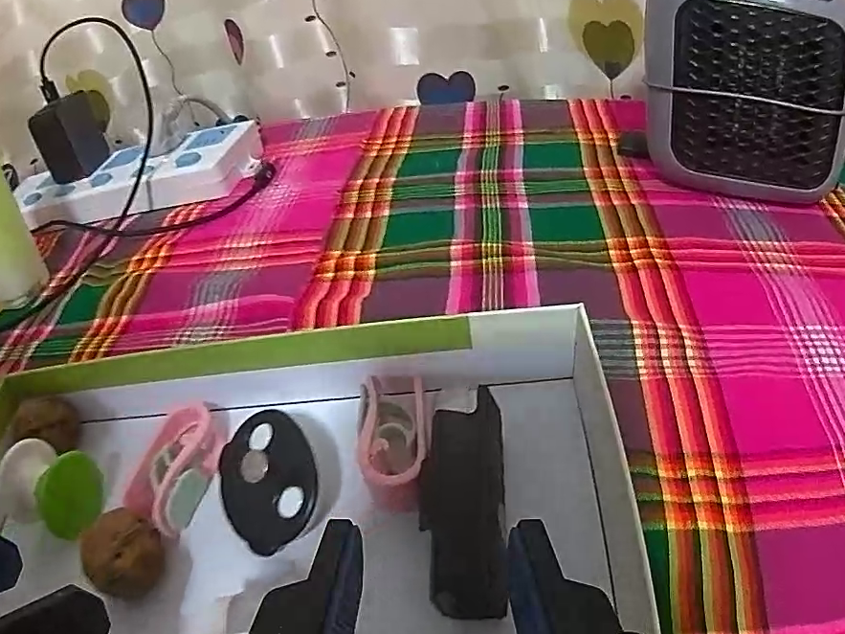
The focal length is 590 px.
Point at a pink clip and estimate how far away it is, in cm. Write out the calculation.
Pixel: (392, 437)
Endpoints: (390, 510), (393, 401)
Span in the image = √((393 - 390)² + (510 - 401)²) = 109 px
Physical span ≈ 3.6 cm
Distance = focal length × physical span / span in the image = 590 × 3.6 / 109 = 19.5 cm
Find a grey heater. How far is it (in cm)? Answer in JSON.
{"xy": [754, 53], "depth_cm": 22.1}
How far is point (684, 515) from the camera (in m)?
0.17
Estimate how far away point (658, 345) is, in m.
0.22
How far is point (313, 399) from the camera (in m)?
0.21
